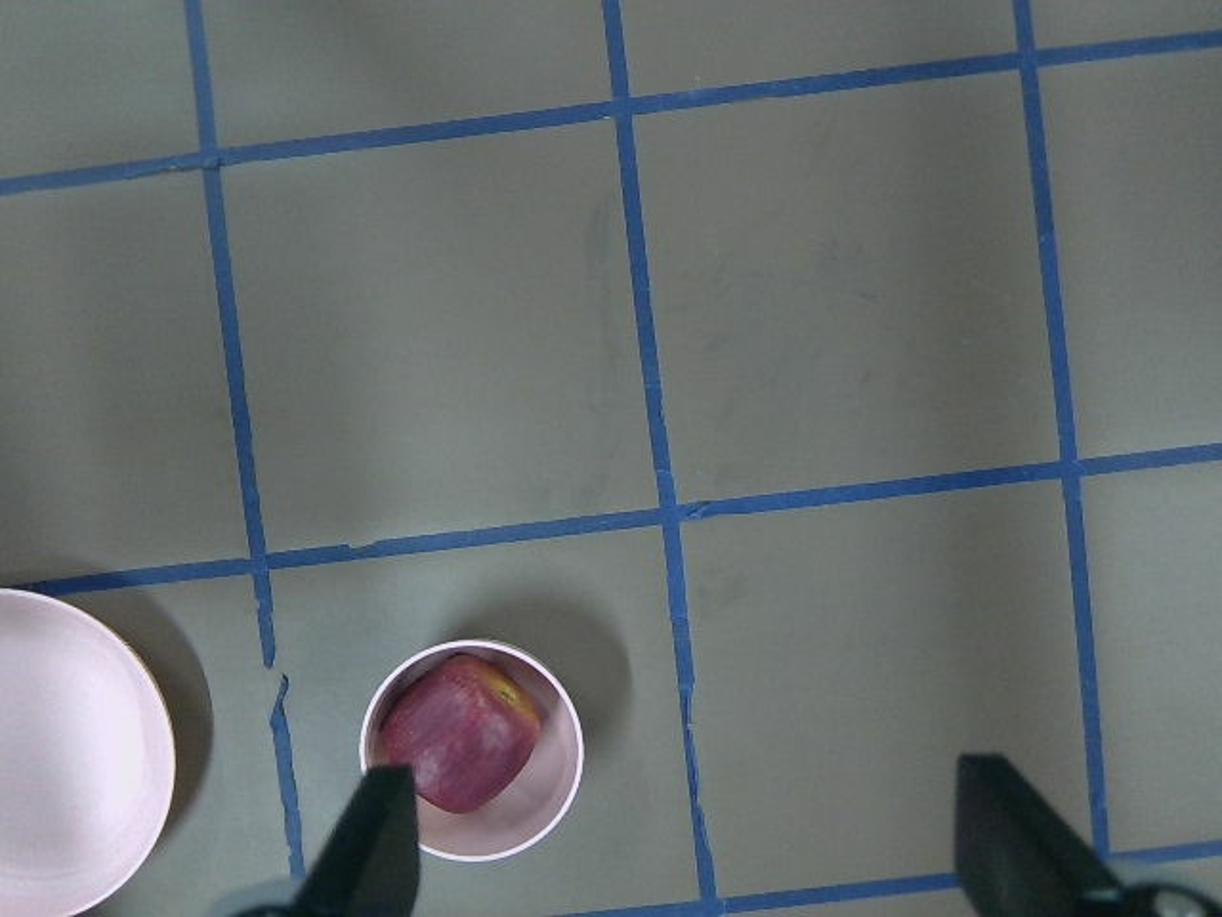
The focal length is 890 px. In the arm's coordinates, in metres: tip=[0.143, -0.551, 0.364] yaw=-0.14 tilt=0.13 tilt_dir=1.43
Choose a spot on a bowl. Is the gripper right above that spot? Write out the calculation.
Bowl: pixel (510, 822)
Where the gripper would land: (642, 573)
Error right in the picture ≈ -0.079 m
Error up in the picture ≈ -0.139 m
Picture right, in the arm's axes = (cos(yaw), sin(yaw)) = (cos(-0.14), sin(-0.14)) = (0.990, -0.140)
Picture up, in the arm's axes = (-sin(yaw), cos(yaw)) = (0.140, 0.990)
Move = error right × picture right + error up × picture up = -0.079 × (0.990, -0.140) + (-0.139) × (0.140, 0.990) = (-0.098, -0.127) m
New position = tip + move = (0.143, -0.551) + (-0.098, -0.127) = (0.045, -0.678) m
Length of the move = √((-0.098)² + (-0.127)²) = 0.160 m
Lined up (within 0.02 m)? 0.160 ≥ 0.02, so no
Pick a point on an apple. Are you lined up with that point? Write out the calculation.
Apple: pixel (464, 725)
Where the gripper would land: (642, 573)
Error right in the picture ≈ -0.099 m
Error up in the picture ≈ -0.074 m
Picture right, in the arm's axes = (cos(yaw), sin(yaw)) = (cos(-0.14), sin(-0.14)) = (0.990, -0.140)
Picture up, in the arm's axes = (-sin(yaw), cos(yaw)) = (0.140, 0.990)
Move = error right × picture right + error up × picture up = -0.099 × (0.990, -0.140) + (-0.074) × (0.140, 0.990) = (-0.108, -0.059) m
New position = tip + move = (0.143, -0.551) + (-0.108, -0.059) = (0.035, -0.610) m
Length of the move = √((-0.108)² + (-0.059)²) = 0.123 m
Lined up (within 0.02 m)? 0.123 ≥ 0.02, so no
